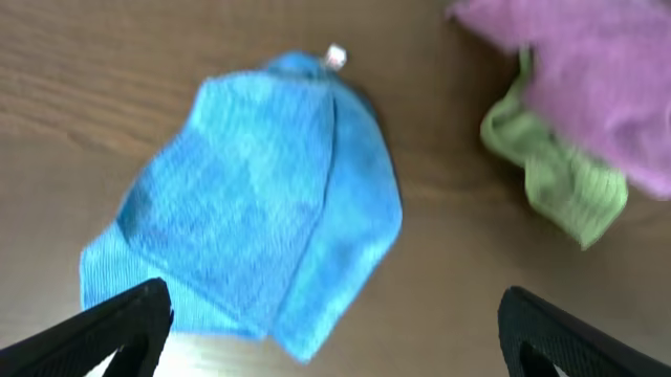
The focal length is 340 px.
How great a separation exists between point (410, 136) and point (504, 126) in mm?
83

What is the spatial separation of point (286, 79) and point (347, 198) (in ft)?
0.35

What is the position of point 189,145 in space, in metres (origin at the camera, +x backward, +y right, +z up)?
(-0.274, -0.116, 0.034)

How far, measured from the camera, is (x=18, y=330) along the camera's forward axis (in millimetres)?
255

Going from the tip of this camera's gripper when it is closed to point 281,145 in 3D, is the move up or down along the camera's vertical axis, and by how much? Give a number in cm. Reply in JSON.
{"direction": "up", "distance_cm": 6.8}

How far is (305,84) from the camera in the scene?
0.27 metres

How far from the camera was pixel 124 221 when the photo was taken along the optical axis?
9.63 inches

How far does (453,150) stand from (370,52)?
0.389 feet

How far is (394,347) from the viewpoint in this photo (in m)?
0.28

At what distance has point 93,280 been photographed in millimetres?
248

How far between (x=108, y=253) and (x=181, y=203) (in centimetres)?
6.3

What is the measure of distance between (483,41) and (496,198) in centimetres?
15.5

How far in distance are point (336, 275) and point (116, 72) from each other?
0.829 ft

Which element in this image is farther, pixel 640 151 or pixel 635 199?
pixel 635 199

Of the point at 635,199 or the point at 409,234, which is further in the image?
the point at 635,199

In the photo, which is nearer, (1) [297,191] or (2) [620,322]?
(1) [297,191]

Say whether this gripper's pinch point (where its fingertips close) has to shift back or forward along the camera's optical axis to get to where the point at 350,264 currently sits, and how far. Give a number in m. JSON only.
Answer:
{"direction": "forward", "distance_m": 0.173}

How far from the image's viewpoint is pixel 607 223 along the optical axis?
0.942 ft

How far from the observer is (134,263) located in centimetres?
25.4

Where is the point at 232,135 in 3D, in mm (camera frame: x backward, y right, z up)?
(-279, -82, 42)

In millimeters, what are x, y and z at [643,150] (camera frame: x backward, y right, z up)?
(-283, 261, 31)

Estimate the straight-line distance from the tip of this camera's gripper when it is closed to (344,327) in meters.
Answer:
0.20

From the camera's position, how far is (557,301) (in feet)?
0.99

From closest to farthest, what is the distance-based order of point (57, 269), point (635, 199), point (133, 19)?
point (57, 269), point (133, 19), point (635, 199)

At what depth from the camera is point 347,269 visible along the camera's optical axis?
26.8cm

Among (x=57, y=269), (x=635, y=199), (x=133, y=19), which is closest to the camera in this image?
(x=57, y=269)

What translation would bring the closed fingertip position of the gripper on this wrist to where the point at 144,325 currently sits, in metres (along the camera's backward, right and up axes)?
(0.012, -0.046, 0.001)
